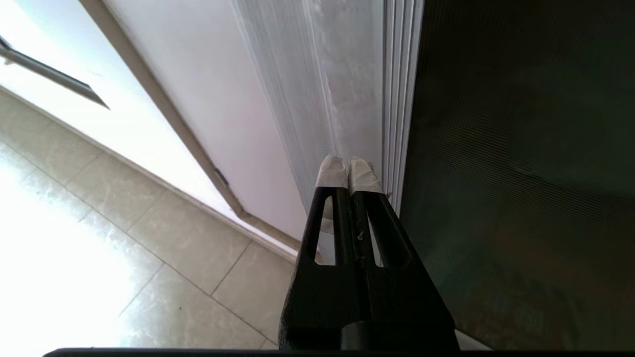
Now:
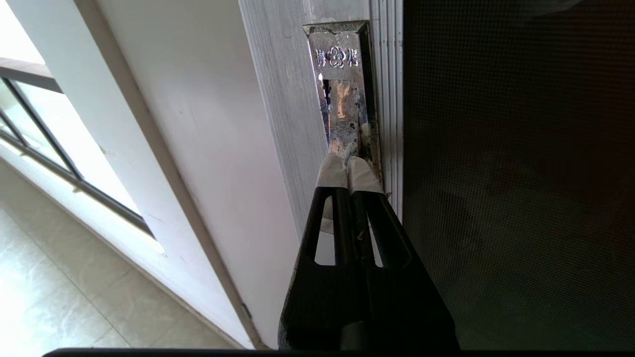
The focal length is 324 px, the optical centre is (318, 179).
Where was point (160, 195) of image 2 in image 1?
[83, 31]
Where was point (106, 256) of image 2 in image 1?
[71, 141]
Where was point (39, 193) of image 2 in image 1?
out of view
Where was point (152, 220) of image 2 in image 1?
[94, 78]
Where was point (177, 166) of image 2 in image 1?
out of view
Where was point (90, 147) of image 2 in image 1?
out of view
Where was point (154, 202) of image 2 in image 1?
[82, 45]
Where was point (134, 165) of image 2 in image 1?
out of view
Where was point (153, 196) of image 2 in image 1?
[76, 35]
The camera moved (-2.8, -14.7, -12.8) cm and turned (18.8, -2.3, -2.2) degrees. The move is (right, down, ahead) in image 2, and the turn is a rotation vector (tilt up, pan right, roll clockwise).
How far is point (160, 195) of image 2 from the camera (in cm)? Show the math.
Match in image 1: (83, 31)
Lens distortion: small
Without the rotation = (83, 31) rotated by (-18.8, 2.3, 2.2) degrees = (125, 141)
Disparity in y = 141 − 195 = -54 px
Pixels from centre = 141 − 179 = -38 px
Depth = (focal length × move down − pixels from centre × move ahead) / disparity = (324 × (-14.7) − (-38) × (-12.8)) / (-54) = (-4762.8 − 486.4) / (-54) = -5249.2 / (-54) = 97.2 cm
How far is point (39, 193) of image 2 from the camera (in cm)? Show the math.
Match in image 1: out of view, so can't triangulate
Depth ≈ 295.5 cm
